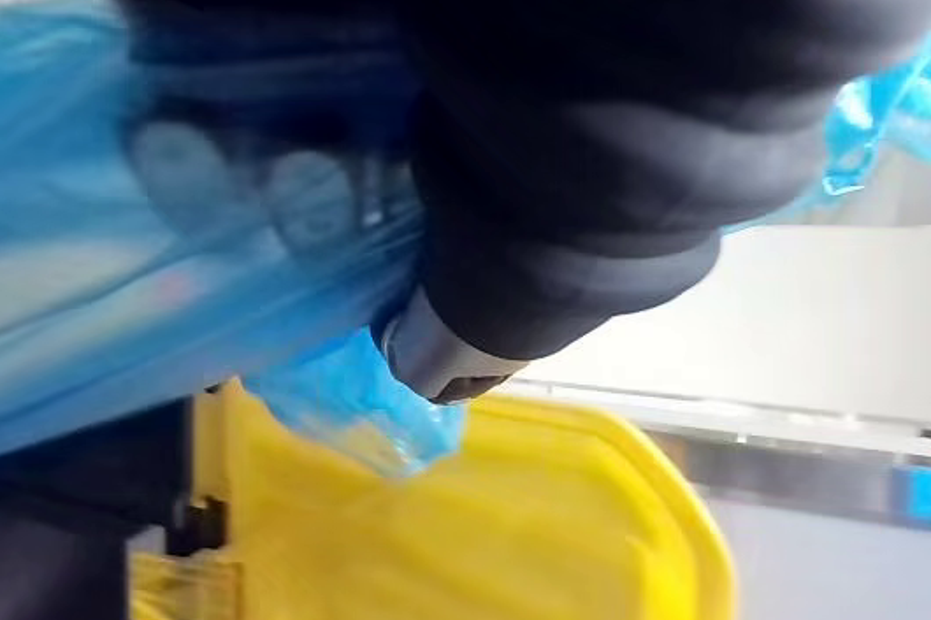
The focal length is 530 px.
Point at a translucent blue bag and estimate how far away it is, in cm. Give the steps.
Pixel: (134, 206)
Edge pixels: (150, 5), (161, 400)
Apparent span = sqrt((161 - 150)**2 + (400 - 5)**2) = 395 px
Real span ~ 9.8 cm
Depth = focal length * real span / apparent span = 530 * 9.8 / 395 = 13.1 cm
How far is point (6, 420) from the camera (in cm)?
16.2
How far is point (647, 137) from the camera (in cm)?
7.3
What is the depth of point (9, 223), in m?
0.132
